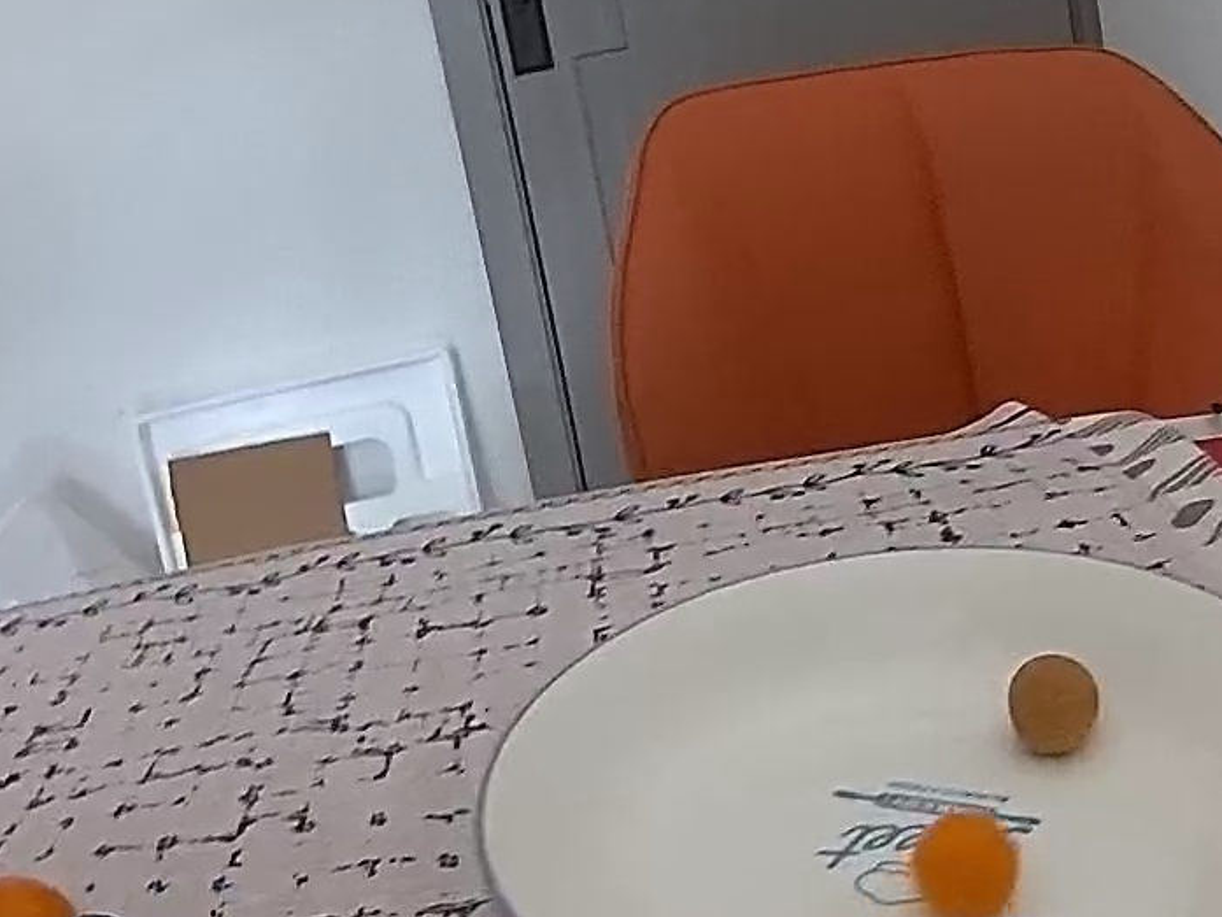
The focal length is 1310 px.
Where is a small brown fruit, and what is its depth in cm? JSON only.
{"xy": [1052, 703], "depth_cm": 32.5}
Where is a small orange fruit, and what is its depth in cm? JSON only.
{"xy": [965, 865], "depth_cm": 28.0}
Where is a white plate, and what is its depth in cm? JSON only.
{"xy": [693, 721], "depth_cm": 36.0}
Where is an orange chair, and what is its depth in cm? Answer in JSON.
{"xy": [956, 248], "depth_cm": 81.3}
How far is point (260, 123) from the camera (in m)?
1.65
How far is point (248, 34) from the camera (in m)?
1.60
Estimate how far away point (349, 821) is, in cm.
37.5
